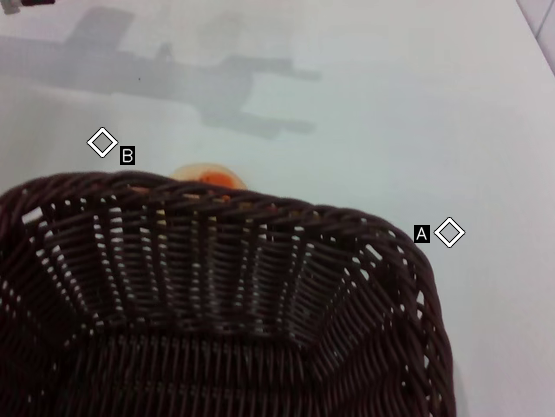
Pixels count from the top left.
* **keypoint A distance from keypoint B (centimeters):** 27
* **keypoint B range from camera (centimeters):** 41
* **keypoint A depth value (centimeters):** 37
